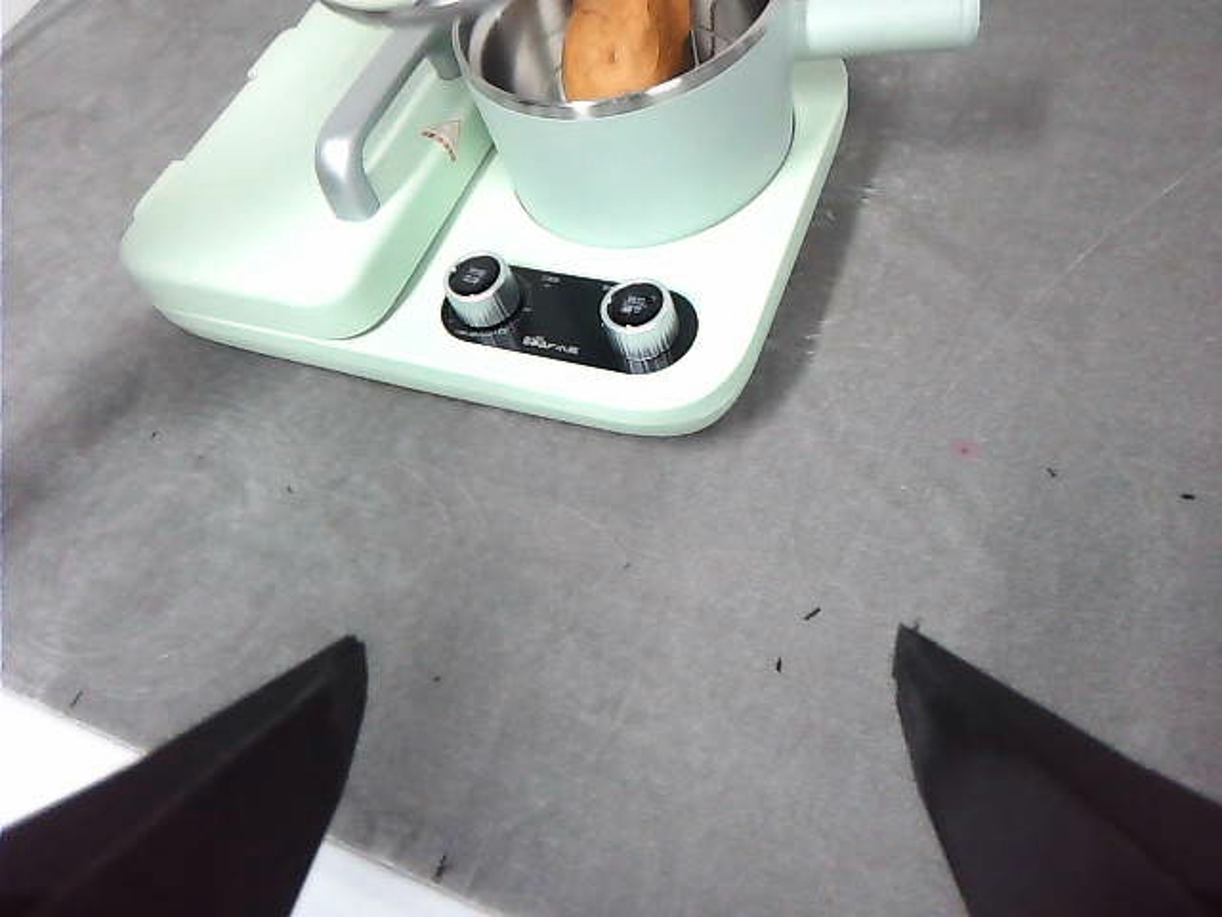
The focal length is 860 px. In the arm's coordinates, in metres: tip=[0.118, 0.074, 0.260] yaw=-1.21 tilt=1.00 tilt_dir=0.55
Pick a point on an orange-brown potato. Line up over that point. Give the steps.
Orange-brown potato: pixel (625, 46)
Where the gripper would land: (805, 905)
Offset right in the image ≈ -0.029 m
Offset up in the image ≈ 0.331 m
Image right, in the arm's axes = (cos(yaw), sin(yaw)) = (cos(-1.21), sin(-1.21)) = (0.353, -0.936)
Image up, in the arm's axes = (-sin(yaw), cos(yaw)) = (0.936, 0.353)
Move = offset right · image right + offset up · image up = -0.029 · (0.353, -0.936) + 0.331 · (0.936, 0.353) = (0.300, 0.144) m
New position = tip + move = (0.118, 0.074) + (0.300, 0.144) = (0.418, 0.218) m
Distance to move = √(0.300² + 0.144²) = 0.333 m
Lined up before the move (within 0.02 m)? 0.333 ≥ 0.02, so no
